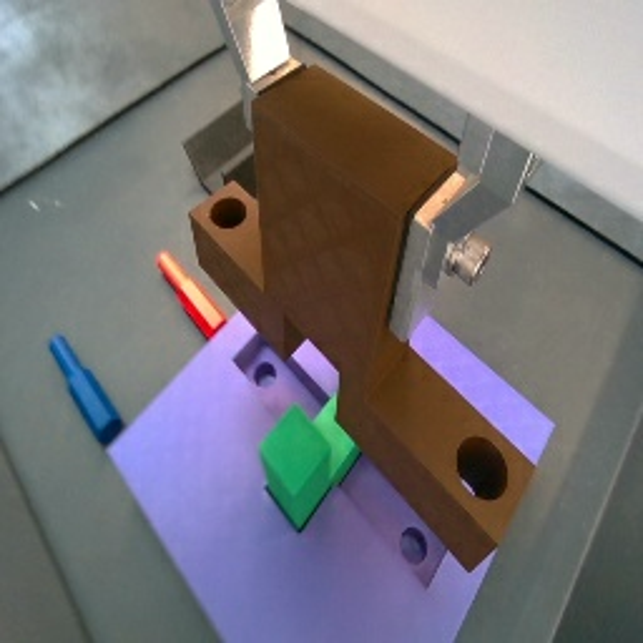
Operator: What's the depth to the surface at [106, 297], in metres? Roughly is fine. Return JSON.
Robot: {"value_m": 0.41}
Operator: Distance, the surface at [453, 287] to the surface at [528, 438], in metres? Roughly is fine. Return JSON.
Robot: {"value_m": 0.16}
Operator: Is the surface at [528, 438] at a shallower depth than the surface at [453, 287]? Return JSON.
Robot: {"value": true}
